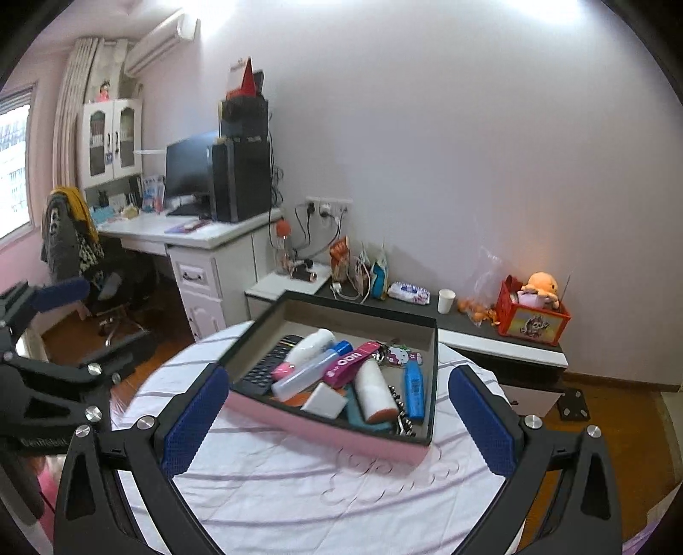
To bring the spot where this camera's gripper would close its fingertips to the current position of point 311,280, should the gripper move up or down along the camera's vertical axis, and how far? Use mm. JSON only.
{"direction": "up", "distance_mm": 91}

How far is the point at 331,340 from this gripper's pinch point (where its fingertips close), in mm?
256

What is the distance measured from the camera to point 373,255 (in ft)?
4.11

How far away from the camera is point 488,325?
100.3cm

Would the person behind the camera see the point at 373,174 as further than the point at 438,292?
No

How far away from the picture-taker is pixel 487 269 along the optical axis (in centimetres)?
98.1

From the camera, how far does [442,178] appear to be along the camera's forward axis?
0.97 metres

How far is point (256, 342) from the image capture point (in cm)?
40.3

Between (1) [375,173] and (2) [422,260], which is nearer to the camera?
(1) [375,173]

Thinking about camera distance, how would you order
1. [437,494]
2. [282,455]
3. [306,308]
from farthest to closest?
1. [306,308]
2. [282,455]
3. [437,494]

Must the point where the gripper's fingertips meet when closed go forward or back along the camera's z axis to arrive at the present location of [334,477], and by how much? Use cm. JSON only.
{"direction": "forward", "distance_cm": 10.9}

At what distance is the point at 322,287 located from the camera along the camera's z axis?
1236mm

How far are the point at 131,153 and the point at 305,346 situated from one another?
2.30 metres

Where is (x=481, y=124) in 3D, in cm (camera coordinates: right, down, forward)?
(59.4, -68.9, 79.8)

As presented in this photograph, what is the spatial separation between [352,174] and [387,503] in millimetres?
1183

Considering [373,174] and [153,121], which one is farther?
[153,121]

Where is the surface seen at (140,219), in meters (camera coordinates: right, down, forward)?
(-1.348, -0.503, 1.386)

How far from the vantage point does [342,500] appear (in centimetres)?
21.2

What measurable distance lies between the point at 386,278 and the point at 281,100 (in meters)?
1.04

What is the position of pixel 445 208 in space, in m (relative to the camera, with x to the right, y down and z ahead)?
(0.465, -0.359, 1.025)

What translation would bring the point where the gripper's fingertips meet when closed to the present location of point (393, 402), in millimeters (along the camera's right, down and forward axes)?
(66, 94, 160)

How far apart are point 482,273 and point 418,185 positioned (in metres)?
0.47

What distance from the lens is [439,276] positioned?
45.86 inches

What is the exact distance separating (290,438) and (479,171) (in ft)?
3.67

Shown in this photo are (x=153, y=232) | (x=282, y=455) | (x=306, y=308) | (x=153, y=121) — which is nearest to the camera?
(x=282, y=455)

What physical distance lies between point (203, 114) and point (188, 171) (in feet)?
1.33

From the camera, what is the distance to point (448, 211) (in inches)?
40.35
